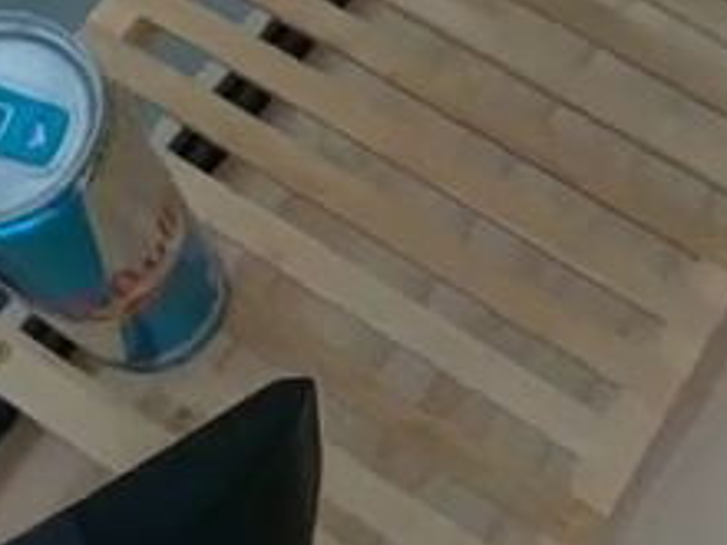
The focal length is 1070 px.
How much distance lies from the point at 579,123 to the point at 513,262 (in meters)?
0.057

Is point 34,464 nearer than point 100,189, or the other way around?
point 100,189

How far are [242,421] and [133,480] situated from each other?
0.046ft

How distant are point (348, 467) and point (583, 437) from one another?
0.246ft

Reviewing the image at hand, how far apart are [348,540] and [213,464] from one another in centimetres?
26.2

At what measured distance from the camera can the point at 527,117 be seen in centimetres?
37.8

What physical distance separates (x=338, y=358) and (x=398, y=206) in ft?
0.187

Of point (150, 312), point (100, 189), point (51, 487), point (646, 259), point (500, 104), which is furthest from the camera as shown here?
point (51, 487)

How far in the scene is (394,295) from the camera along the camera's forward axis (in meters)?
0.357

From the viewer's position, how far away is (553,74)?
0.382 metres

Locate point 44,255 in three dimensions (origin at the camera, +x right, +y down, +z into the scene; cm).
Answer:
(-7.1, -0.4, 25.5)

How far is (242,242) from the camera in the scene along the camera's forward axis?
37.1 centimetres

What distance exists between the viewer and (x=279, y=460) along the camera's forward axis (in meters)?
0.090

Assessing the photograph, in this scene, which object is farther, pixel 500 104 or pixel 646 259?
pixel 500 104

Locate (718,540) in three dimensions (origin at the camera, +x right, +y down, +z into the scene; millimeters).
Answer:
(166, 125, 483)

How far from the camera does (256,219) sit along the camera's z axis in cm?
37.4

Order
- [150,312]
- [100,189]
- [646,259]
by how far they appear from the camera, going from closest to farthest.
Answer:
[100,189] < [150,312] < [646,259]

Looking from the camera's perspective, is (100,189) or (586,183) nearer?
(100,189)

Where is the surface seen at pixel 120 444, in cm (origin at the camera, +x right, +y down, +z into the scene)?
(-7.5, 5.4, 35.3)

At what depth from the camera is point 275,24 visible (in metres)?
0.416

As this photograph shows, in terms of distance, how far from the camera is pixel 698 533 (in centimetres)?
48.5

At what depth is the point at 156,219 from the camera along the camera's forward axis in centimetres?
28.3
